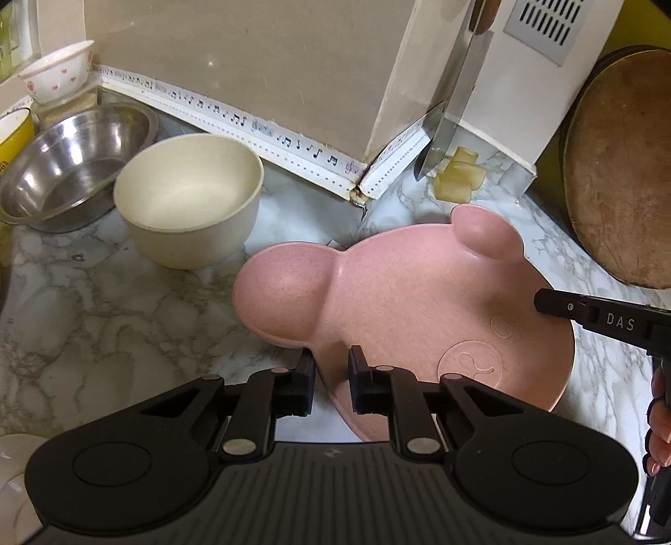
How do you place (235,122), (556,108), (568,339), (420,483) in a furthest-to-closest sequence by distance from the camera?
(556,108), (235,122), (568,339), (420,483)

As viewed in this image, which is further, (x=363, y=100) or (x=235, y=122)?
(x=235, y=122)

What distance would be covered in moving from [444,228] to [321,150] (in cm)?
11.1

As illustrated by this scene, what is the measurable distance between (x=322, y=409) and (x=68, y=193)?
0.32 m

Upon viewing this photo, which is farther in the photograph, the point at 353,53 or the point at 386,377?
the point at 353,53

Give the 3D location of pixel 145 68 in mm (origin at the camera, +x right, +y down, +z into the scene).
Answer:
(-208, -234, 245)

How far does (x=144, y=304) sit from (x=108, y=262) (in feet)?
0.18

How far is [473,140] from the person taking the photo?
0.35m

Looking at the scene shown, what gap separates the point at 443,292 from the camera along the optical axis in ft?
0.70

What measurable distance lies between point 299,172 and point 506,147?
0.972 feet

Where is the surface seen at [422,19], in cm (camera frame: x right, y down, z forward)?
(5.2, -15.0, 12.9)

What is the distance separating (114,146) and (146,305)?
19.1cm

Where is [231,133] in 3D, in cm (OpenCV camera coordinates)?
(-8.4, -12.1, 23.4)

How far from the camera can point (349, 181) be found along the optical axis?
221 mm

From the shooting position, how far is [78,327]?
6.75 inches

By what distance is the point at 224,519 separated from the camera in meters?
0.04

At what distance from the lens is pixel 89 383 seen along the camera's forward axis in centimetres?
15.4

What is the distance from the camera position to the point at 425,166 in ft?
1.08

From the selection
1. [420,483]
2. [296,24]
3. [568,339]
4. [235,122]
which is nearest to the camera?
[420,483]

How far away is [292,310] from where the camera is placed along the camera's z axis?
16.8cm

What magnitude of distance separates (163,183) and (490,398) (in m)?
0.27

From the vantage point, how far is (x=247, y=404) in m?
0.08

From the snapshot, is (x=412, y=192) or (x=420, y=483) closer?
(x=420, y=483)
